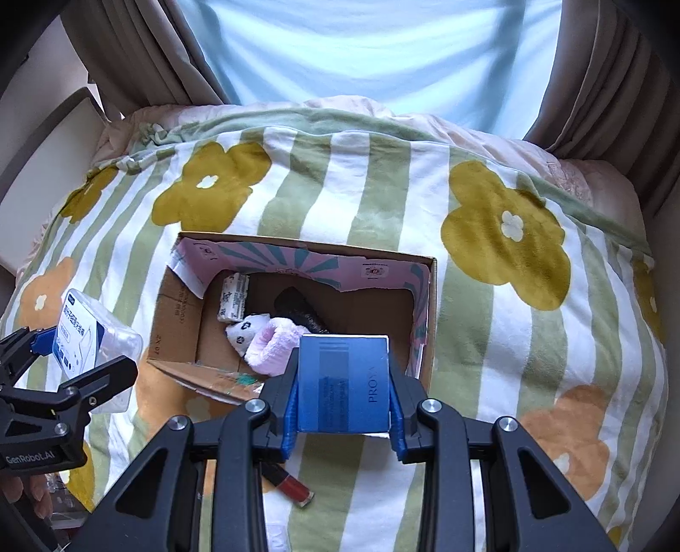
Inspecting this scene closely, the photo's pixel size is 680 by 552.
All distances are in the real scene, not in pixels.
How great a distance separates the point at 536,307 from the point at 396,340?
0.216 metres

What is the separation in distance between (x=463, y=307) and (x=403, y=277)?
93 millimetres

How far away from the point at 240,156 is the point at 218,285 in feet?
0.919

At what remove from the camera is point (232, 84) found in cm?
55.8

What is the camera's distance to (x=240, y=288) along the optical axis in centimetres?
31.4

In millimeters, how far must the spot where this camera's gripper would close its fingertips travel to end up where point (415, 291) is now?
203

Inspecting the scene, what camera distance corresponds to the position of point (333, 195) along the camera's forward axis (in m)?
0.401

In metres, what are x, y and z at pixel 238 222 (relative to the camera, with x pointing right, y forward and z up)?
(-0.166, 0.365, 0.100)

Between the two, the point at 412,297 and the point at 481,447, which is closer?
the point at 481,447

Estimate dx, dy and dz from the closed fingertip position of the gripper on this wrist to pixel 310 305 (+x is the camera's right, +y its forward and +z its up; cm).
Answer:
(-4.7, 20.6, 1.4)

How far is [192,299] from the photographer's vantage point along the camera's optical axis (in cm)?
30.3

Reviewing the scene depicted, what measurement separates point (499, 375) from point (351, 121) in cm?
51.3

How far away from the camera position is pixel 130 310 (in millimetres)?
334

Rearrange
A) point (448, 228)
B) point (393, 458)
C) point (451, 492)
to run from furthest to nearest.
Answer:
point (448, 228)
point (393, 458)
point (451, 492)

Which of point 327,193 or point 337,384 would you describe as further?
point 327,193

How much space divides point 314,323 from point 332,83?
0.773 metres

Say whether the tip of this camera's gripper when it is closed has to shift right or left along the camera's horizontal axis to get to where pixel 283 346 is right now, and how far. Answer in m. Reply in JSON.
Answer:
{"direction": "left", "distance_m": 0.066}

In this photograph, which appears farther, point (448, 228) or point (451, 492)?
point (448, 228)

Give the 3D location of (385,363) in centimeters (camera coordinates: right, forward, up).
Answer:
(1.4, 9.0, -2.7)

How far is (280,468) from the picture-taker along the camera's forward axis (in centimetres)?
25.2

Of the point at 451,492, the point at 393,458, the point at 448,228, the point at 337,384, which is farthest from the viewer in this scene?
the point at 448,228

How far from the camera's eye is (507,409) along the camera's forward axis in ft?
0.886

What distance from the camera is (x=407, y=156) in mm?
415

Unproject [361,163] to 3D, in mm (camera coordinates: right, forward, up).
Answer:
(28, 418, 220)

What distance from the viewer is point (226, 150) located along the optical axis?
45.1cm

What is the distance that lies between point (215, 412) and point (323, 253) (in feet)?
0.843

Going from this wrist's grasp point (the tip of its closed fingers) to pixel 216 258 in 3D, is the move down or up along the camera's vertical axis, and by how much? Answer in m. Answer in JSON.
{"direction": "up", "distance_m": 0.076}
